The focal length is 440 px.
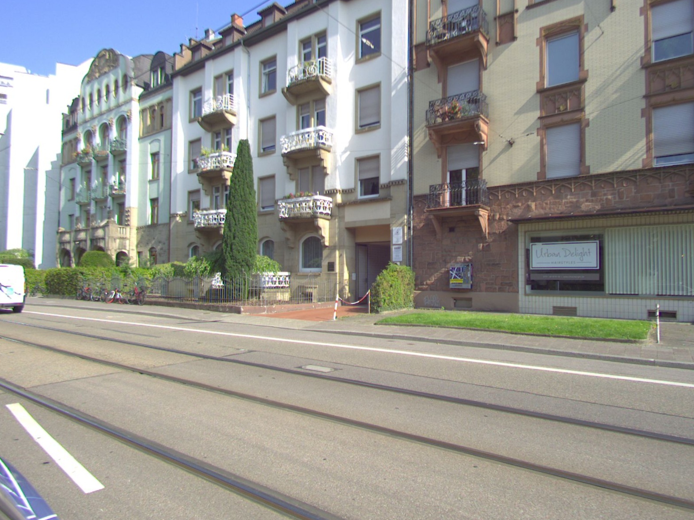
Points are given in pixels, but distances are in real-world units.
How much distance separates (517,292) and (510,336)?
6.08 m

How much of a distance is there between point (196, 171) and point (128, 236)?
898 centimetres

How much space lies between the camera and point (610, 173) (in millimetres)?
15264

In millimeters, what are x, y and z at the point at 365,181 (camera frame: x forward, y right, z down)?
(24342, 1044, -4227)

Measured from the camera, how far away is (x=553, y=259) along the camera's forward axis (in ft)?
53.5

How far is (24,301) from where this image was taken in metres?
17.9

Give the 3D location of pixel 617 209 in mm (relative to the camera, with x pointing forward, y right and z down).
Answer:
(15106, 9457, -1718)

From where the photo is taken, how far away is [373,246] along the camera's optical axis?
24.4 meters

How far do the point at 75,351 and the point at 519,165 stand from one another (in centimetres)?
1573

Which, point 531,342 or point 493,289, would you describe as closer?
point 531,342

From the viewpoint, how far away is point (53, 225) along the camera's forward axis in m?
49.5

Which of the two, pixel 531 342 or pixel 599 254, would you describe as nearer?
pixel 531 342

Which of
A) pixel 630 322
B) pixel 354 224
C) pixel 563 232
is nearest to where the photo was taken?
pixel 630 322

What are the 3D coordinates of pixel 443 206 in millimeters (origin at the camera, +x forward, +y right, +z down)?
(19213, 4243, -2274)

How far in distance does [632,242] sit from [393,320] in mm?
8689

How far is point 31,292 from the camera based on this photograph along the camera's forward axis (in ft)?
59.3

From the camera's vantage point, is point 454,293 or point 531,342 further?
point 454,293

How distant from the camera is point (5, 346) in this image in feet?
31.9

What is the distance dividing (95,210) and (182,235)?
41.8 feet

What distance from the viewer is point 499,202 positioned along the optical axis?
17.7m

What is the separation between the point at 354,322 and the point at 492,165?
8.67 meters

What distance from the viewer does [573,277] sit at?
15.9 m

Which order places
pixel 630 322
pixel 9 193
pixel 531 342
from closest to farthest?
pixel 531 342, pixel 630 322, pixel 9 193
